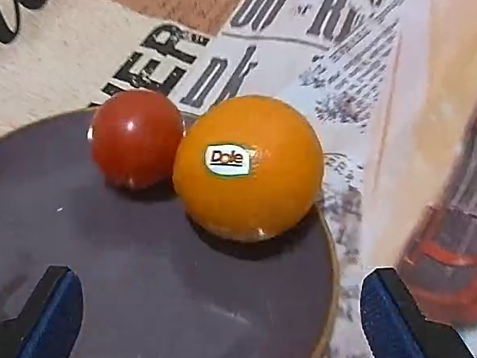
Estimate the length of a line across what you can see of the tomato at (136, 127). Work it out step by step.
Actual span ~ 4.8 cm
Endpoints: (136, 90), (136, 191)
Span in the image = 191 - 90 = 101 px
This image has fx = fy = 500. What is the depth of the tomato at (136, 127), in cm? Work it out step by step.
Depth = focal length * actual span / span in the image = 500 * 4.8 / 101 = 23.8 cm
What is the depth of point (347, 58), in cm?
30.0
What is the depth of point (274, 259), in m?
0.219
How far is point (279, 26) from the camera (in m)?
0.324
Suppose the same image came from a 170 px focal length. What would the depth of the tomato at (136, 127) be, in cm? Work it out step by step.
Depth = focal length * actual span / span in the image = 170 * 4.8 / 101 = 8.1 cm
